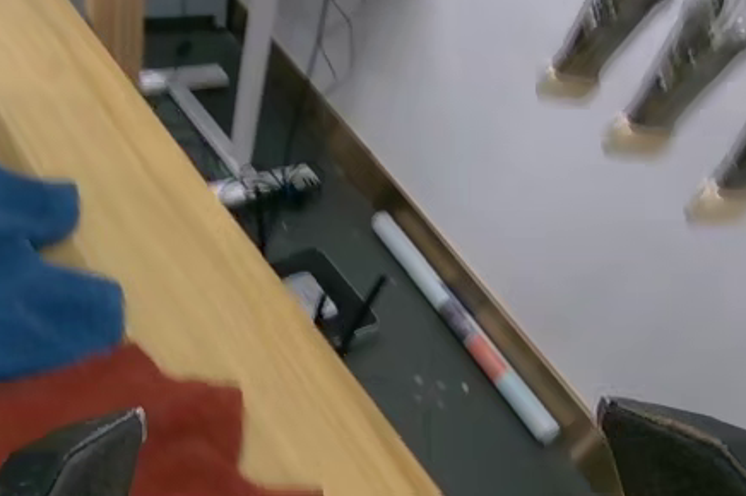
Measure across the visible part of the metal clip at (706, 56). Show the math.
Physical size ≈ 2.3 cm
Edges: (675, 27), (723, 73)
Apparent size = √((723 - 675)² + (73 - 27)²) = 66 px
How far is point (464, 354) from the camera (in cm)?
128.5
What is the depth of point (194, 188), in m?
0.459
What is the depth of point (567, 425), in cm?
118.2
